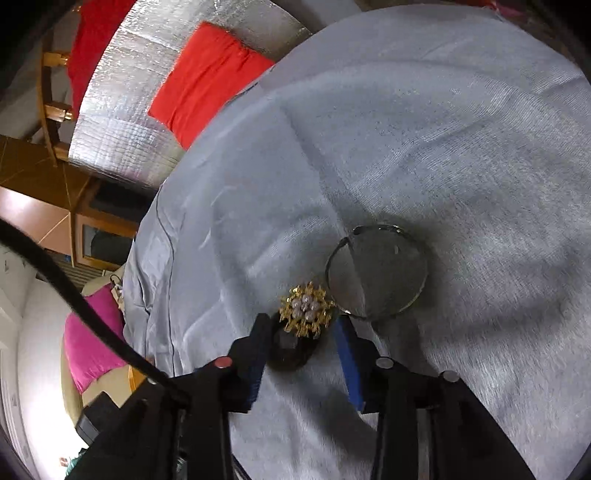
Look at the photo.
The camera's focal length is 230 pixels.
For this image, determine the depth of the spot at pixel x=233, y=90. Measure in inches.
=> It's 18.8 inches away.
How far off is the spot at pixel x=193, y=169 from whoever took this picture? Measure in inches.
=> Somewhere near 20.1 inches.
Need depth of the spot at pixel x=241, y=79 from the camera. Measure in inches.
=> About 18.1 inches from the camera.
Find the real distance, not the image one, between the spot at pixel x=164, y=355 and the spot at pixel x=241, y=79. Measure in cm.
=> About 70.3 centimeters, straight-line.
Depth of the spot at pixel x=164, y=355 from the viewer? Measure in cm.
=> 37.6 centimeters from the camera.
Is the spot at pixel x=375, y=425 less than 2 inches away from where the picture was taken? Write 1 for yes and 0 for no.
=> 0
